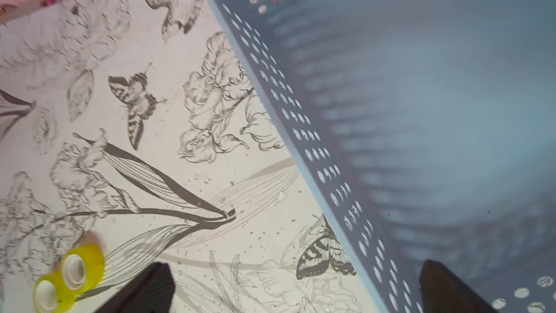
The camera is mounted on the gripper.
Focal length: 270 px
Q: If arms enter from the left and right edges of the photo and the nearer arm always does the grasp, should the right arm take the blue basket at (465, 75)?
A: yes
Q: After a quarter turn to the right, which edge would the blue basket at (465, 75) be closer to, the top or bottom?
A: bottom
